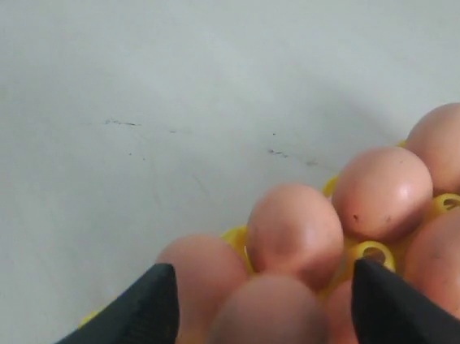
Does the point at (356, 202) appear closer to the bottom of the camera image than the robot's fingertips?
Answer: No
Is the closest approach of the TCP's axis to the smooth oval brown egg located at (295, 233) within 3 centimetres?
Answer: Yes
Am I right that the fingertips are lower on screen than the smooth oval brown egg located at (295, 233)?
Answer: Yes
